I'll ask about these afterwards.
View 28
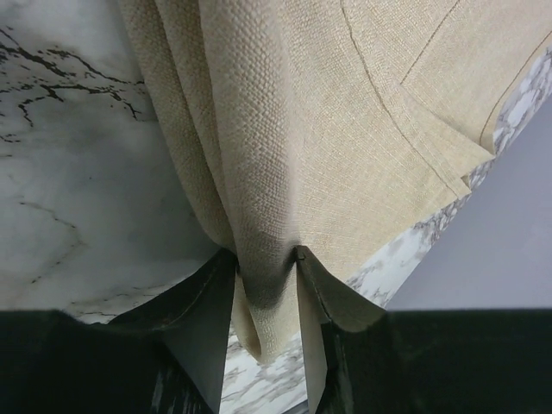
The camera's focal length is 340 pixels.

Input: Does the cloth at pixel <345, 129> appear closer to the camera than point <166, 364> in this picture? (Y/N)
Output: N
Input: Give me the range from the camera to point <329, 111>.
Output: 0.136 metres
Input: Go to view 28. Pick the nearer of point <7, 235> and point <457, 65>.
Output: point <7, 235>
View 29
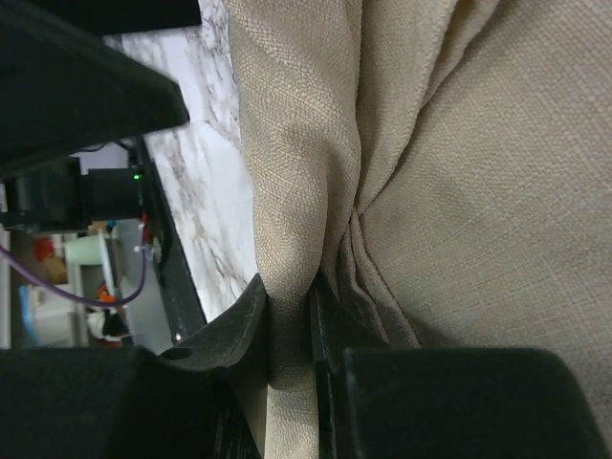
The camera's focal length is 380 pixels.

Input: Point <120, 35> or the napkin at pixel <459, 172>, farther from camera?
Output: point <120, 35>
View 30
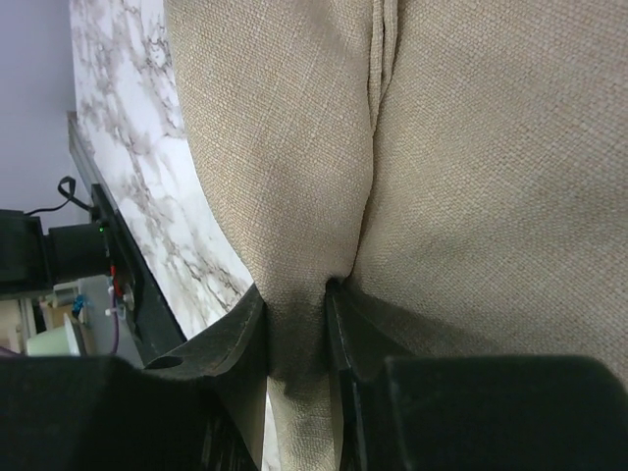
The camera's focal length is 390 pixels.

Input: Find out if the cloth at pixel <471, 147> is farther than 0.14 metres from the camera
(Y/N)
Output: N
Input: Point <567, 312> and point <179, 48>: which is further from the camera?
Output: point <179, 48>
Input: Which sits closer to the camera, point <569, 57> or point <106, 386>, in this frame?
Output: point <106, 386>
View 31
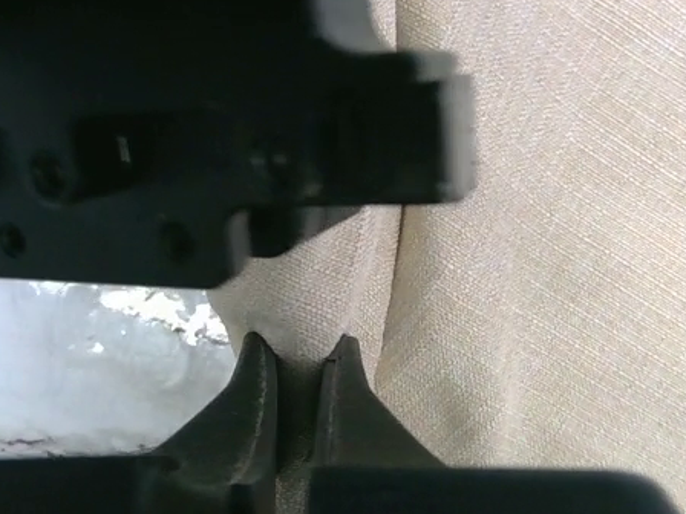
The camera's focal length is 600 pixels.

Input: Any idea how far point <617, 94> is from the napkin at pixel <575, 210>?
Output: 0.031 metres
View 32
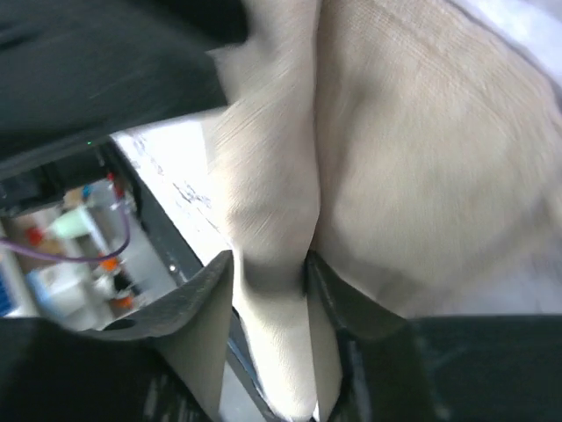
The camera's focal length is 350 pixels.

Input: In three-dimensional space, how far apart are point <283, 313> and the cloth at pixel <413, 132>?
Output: 0.089 metres
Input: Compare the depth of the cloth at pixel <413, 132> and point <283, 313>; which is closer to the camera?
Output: the cloth at pixel <413, 132>
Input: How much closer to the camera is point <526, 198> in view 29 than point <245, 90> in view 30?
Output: 0.026 metres
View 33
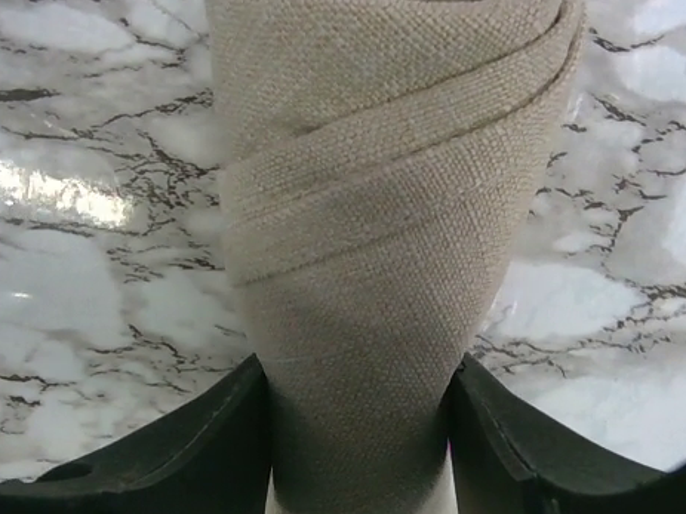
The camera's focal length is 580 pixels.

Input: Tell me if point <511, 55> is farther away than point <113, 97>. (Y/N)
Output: N
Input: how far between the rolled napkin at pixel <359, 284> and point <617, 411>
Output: 0.124 metres
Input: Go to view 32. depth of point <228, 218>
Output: 0.122 metres
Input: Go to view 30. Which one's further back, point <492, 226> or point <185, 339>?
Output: point <185, 339>
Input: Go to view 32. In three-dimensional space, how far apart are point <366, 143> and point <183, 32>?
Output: 0.066 metres
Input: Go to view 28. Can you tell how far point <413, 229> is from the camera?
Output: 0.329 metres
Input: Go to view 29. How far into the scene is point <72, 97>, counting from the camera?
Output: 0.087 metres
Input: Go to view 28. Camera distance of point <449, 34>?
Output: 0.164 metres
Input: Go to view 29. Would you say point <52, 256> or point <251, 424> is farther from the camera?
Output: point <52, 256>
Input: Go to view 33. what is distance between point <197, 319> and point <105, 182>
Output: 0.038 metres
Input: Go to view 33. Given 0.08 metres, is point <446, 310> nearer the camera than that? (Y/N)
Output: N
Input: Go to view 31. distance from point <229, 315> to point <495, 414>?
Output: 0.084 metres
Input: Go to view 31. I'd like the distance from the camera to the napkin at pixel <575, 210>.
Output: 0.161 metres
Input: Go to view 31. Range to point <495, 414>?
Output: 0.168 metres
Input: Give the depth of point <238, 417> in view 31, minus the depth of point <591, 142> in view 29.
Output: 0.022 metres
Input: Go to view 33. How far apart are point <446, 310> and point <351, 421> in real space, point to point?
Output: 0.031 metres
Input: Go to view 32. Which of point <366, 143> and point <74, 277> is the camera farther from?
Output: point <74, 277>
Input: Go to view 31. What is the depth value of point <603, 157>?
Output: 0.159 metres
